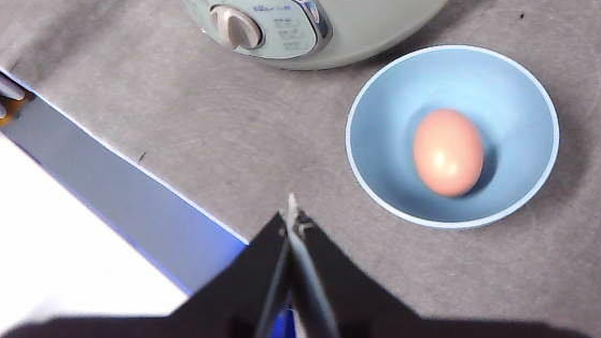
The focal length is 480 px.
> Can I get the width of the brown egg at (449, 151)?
Roughly 0.043 metres
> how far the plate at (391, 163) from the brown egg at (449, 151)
Roughly 0.044 metres
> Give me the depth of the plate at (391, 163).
Roughly 0.334 metres
